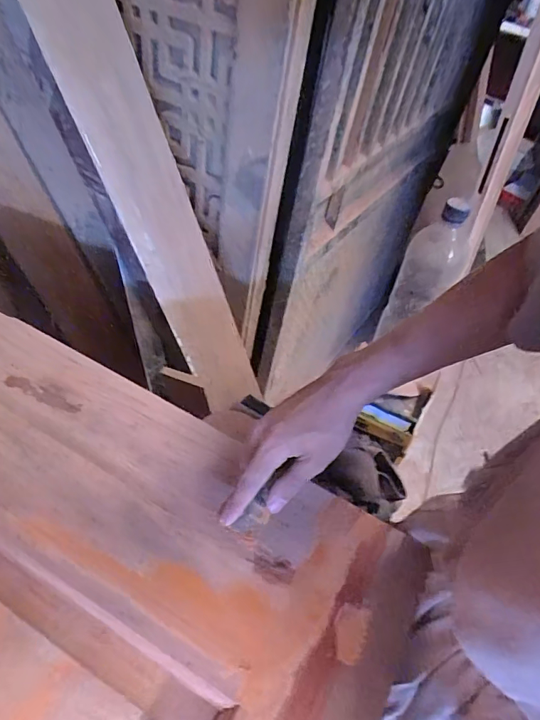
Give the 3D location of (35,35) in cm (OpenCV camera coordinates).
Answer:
(-28.5, -38.7, 59.2)

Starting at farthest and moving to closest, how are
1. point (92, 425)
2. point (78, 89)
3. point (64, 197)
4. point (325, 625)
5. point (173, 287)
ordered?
point (64, 197) → point (173, 287) → point (78, 89) → point (92, 425) → point (325, 625)

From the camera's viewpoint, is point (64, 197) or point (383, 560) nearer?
point (383, 560)

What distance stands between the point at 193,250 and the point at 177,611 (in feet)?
1.936

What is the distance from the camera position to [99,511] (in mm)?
418

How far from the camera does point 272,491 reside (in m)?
0.406

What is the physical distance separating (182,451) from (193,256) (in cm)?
42.1

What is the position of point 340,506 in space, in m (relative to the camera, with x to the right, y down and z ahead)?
(0.071, 0.151, 0.456)

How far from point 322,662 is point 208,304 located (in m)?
0.605

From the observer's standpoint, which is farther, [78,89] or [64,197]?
[64,197]

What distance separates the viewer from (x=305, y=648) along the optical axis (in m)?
0.358

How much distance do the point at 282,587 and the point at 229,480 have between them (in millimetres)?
116

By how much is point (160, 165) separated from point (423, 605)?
71.6 centimetres

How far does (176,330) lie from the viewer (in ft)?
2.591

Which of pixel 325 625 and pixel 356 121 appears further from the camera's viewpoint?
pixel 356 121

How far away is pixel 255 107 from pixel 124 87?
7.76 inches

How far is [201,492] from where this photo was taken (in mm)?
446

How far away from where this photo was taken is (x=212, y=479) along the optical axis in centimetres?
45.8

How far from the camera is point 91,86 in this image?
652mm

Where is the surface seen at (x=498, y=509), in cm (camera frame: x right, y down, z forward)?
(15.7, 10.5, 31.5)

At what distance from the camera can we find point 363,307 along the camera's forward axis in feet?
6.110

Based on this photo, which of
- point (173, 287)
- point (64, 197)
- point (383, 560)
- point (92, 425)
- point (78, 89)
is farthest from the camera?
point (64, 197)

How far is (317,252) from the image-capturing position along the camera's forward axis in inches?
42.48
